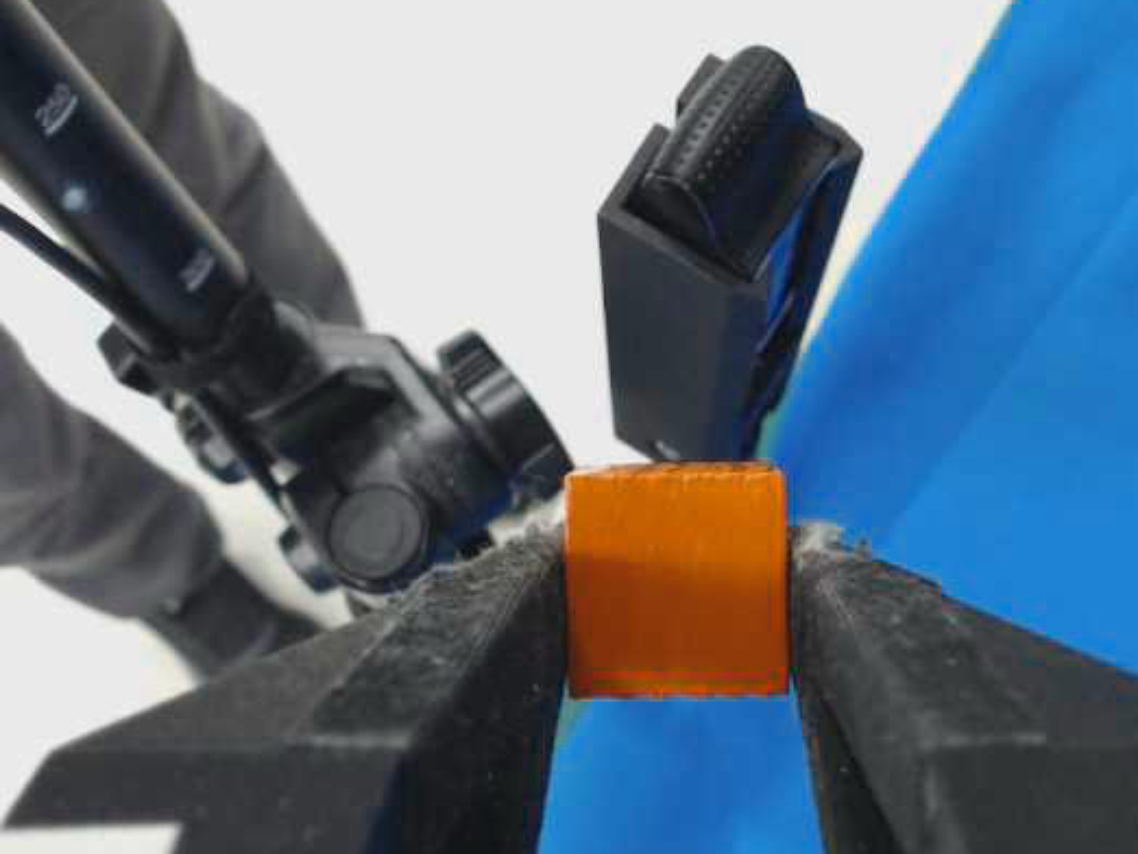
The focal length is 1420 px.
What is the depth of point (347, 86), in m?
1.406
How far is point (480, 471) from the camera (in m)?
0.318
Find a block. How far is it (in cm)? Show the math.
Location: (676, 545)
Edge pixels: (678, 465), (678, 696)
Span in pixels = 696 - 465 = 231 px
True span ≈ 2.6 cm
Distance from the camera = focal length × true span / span in pixels = 1420 × 2.6 / 231 = 16.0 cm
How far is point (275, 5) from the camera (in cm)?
142.7
